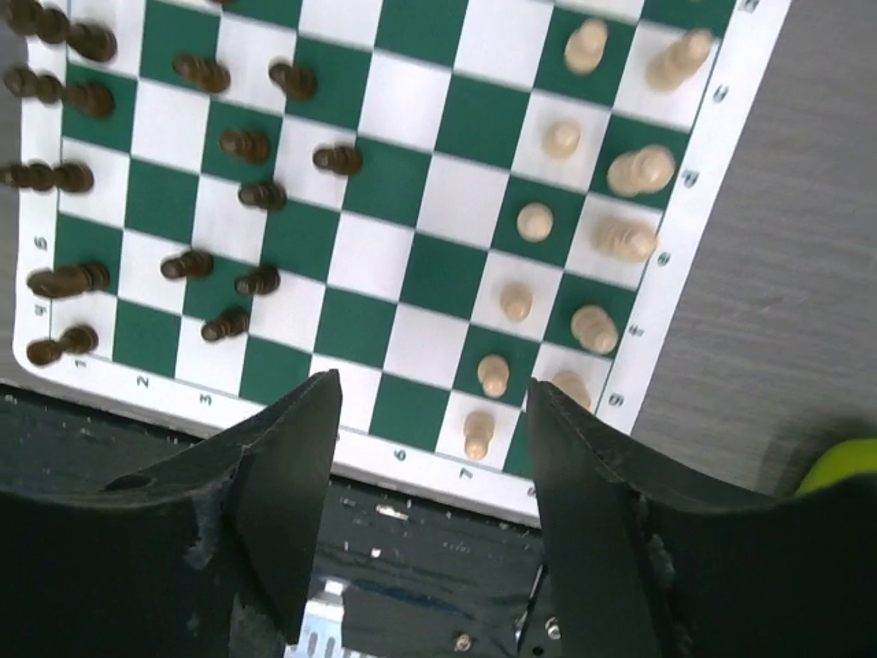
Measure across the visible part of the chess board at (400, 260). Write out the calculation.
Real span ≈ 34.5 cm
Edge pixels: (18, 260), (691, 260)
Span in the image = 691 - 18 = 673 px
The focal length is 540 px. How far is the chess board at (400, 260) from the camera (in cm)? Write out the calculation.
Distance from the camera = focal length × real span / span in the image = 540 × 34.5 / 673 = 27.7 cm
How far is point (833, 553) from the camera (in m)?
0.04
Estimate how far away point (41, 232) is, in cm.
27.9
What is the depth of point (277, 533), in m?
0.10
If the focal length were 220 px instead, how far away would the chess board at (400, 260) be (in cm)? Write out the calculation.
Distance from the camera = focal length × real span / span in the image = 220 × 34.5 / 673 = 11.3 cm
